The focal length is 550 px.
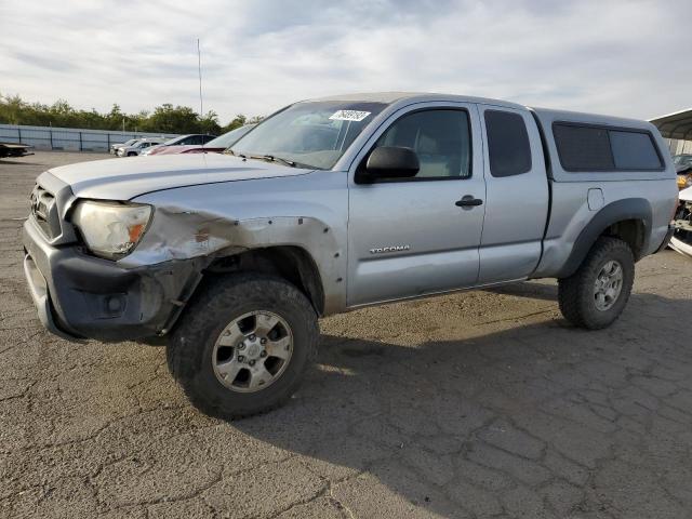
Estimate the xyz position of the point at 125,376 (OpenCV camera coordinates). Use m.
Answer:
(-1.38, 0.74, 3.43)

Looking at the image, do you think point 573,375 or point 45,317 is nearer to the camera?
point 45,317

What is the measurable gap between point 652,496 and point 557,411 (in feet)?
2.70

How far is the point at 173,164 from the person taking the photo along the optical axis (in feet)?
10.7

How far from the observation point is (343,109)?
12.3 feet

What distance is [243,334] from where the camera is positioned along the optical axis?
9.62 ft

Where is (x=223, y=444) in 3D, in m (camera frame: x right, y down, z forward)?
(-0.62, 0.94, 2.78)

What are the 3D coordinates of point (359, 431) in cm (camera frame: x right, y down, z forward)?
(7, 94, 298)

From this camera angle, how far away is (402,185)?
3.44m

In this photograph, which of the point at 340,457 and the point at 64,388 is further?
the point at 64,388

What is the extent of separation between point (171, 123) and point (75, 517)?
69.8m

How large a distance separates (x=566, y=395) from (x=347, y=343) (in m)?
1.60

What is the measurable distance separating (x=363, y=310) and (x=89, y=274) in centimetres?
282

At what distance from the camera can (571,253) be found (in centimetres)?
451

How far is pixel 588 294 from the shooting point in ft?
15.4

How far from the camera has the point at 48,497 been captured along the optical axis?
90.5 inches

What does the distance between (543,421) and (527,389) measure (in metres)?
0.43

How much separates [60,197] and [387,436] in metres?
2.11

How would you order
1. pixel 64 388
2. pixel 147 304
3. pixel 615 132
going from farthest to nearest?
1. pixel 615 132
2. pixel 64 388
3. pixel 147 304

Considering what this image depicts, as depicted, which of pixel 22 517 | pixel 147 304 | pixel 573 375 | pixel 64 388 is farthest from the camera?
pixel 573 375

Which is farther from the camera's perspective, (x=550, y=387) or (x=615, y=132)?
(x=615, y=132)

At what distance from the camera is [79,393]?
320cm

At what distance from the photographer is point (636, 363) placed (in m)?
4.20
